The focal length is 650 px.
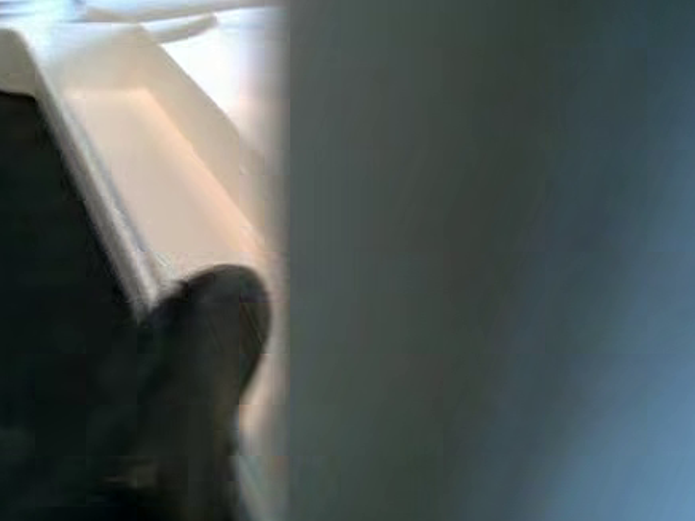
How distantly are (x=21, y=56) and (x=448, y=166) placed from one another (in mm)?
239

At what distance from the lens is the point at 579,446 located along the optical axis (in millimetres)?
62

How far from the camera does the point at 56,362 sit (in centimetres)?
14.4

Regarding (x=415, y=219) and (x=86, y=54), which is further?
(x=86, y=54)

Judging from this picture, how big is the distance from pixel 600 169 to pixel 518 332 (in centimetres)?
1.5

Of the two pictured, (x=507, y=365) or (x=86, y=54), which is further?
(x=86, y=54)

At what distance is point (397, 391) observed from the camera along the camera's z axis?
62 millimetres

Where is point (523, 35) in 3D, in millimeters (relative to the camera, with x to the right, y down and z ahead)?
(13, -17, 48)

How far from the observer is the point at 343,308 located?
0.223ft

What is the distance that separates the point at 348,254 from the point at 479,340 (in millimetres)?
20

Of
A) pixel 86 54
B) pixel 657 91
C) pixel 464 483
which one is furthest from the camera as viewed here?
pixel 86 54

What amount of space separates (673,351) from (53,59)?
259 millimetres

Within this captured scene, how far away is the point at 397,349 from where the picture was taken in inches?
2.41

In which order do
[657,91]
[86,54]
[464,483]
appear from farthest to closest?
[86,54] → [464,483] → [657,91]

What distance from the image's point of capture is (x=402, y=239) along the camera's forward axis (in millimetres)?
61

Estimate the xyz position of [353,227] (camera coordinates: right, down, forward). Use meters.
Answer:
(0.001, -0.004, 0.071)

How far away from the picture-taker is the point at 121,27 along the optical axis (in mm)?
272

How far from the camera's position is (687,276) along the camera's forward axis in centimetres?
4.7

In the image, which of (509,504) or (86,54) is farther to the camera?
(86,54)

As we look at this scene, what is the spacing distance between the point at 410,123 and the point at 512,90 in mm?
16

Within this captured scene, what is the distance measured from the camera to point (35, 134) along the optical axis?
0.23 m

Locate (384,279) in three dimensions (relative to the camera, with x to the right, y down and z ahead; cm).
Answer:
(0.4, 0.2, 6.2)
